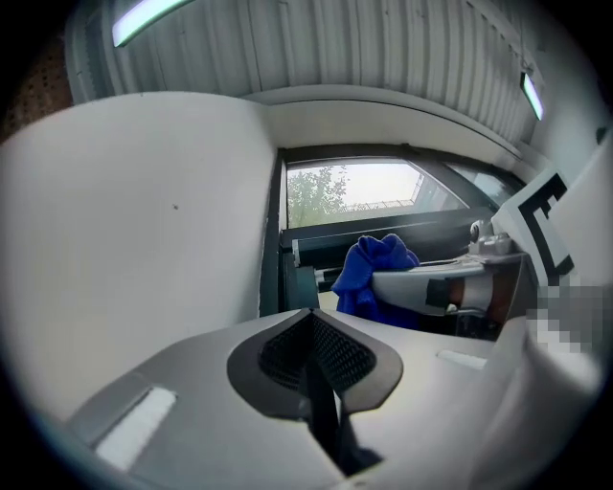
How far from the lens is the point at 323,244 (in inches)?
10.48

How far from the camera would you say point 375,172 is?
89.1 centimetres

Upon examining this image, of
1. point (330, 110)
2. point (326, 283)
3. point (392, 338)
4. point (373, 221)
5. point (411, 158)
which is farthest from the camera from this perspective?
point (411, 158)

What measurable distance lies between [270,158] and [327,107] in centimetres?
54.8

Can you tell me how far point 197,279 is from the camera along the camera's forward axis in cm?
10.0

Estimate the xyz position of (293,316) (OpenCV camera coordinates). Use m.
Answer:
(-0.011, 0.052, 0.095)

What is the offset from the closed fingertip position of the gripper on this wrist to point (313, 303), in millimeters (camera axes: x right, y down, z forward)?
(-1, 44, 107)

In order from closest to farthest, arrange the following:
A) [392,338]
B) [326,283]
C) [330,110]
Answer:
1. [392,338]
2. [326,283]
3. [330,110]

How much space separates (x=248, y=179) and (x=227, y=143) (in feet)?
0.296

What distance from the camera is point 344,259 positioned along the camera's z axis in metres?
0.268

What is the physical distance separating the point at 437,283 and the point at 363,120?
3.622ft

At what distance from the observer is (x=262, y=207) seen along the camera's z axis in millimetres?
341

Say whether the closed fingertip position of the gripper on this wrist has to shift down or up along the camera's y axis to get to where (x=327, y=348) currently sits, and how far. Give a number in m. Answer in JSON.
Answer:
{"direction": "down", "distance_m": 0.019}

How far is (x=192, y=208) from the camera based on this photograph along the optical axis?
107mm

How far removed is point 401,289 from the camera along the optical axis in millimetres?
92

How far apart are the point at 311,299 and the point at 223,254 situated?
0.147 meters

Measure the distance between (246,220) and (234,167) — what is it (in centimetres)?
8.9

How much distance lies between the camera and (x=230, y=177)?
187 mm

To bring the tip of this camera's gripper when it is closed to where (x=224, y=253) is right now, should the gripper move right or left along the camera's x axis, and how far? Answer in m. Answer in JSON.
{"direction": "left", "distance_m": 0.104}

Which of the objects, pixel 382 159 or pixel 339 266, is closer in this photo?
pixel 339 266

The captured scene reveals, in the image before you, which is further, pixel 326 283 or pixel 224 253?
pixel 326 283

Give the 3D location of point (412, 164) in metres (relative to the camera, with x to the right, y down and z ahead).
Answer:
(0.741, -0.564, 0.840)

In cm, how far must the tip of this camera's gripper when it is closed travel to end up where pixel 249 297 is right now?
12.6

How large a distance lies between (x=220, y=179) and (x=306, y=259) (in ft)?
0.613

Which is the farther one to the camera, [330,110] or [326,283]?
[330,110]

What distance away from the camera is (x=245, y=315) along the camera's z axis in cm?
16.6

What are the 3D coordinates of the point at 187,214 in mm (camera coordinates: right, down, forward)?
(-102, -23, 99)
